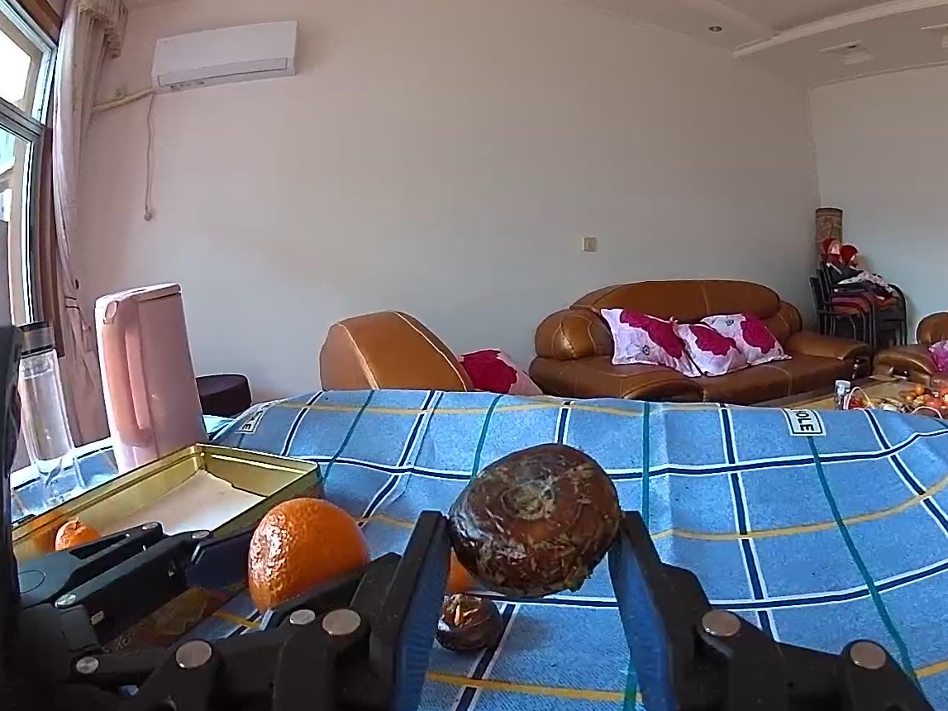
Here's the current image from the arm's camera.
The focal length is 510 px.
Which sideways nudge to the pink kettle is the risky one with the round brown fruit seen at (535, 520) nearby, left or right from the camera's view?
right
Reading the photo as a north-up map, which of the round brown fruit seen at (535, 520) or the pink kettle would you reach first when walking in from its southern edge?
the round brown fruit
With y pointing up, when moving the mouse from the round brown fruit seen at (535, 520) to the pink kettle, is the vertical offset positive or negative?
positive
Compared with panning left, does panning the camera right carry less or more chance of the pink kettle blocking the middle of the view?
less
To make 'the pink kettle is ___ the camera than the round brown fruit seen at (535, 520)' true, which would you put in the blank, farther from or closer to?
farther from
